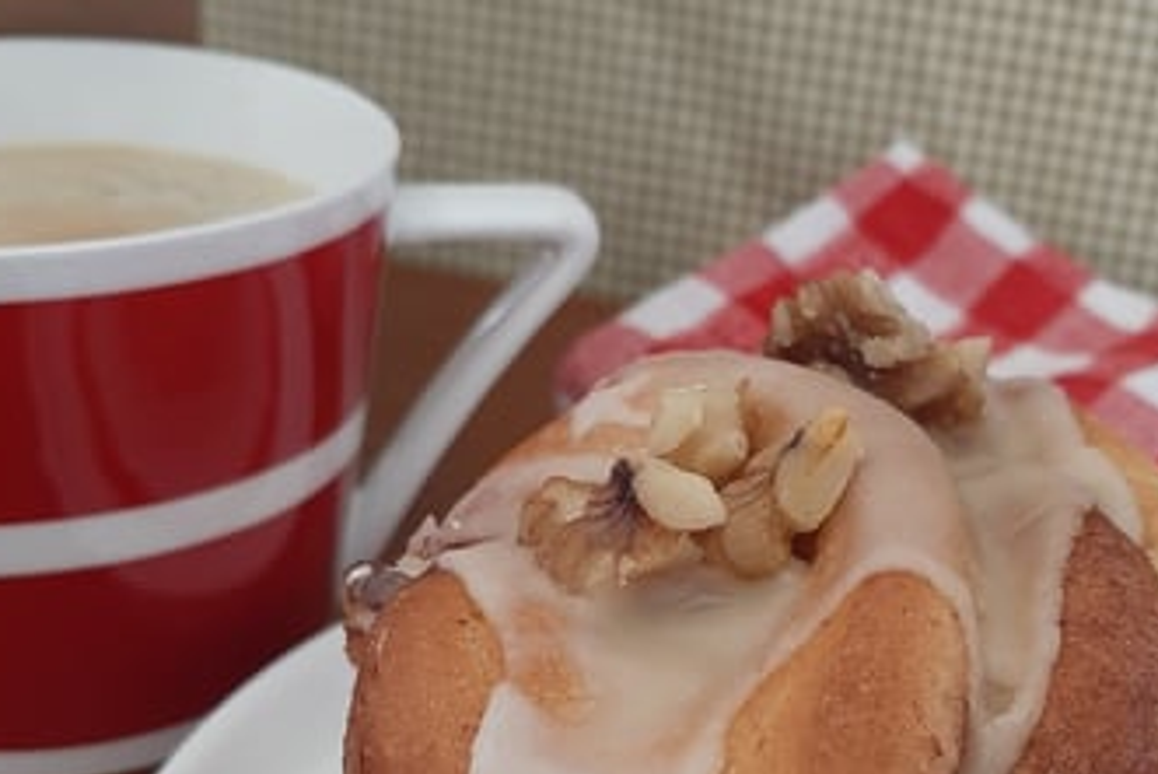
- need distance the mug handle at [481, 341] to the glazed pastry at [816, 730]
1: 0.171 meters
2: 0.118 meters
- 2
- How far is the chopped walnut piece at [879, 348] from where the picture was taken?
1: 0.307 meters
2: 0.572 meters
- 1
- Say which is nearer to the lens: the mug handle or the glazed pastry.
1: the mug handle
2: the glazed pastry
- 2
